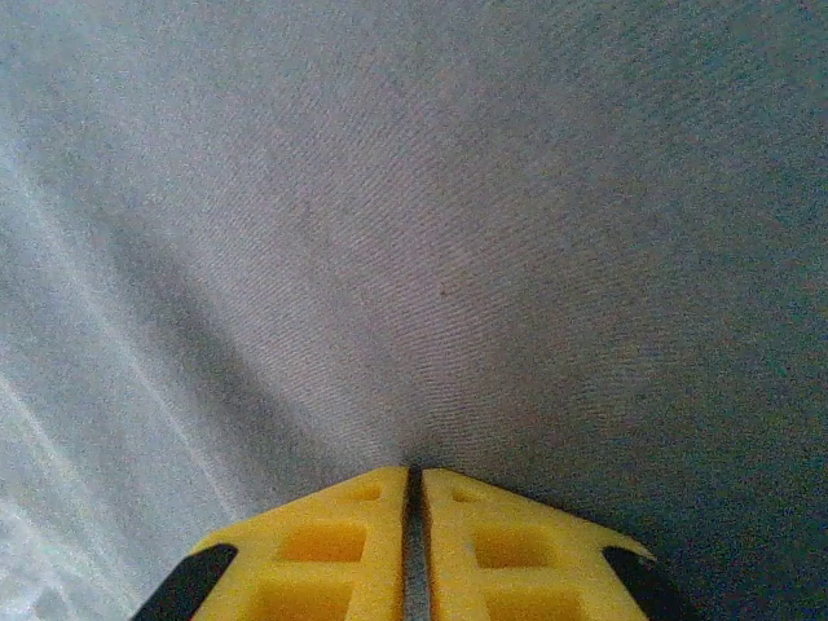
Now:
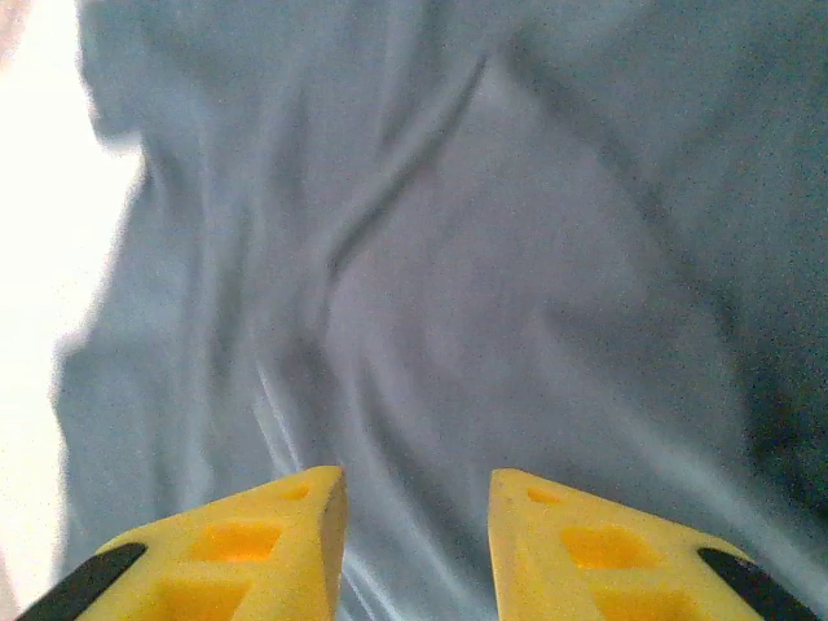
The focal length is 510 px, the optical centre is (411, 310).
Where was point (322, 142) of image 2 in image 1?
out of view
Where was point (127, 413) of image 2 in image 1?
out of view
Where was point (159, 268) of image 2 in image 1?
out of view
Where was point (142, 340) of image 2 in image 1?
out of view
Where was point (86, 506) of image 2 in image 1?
out of view
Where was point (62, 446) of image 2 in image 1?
out of view
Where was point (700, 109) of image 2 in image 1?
out of view
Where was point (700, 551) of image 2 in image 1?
on the gripper
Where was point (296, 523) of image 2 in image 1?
on the gripper
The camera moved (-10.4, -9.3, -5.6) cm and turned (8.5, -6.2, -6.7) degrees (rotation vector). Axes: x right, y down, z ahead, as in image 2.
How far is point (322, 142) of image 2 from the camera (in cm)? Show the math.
In image 1: out of view, so can't triangulate
Estimated depth ≈ 20.6 cm
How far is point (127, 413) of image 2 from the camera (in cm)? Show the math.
In image 1: out of view, so can't triangulate
Estimated depth ≈ 34.3 cm
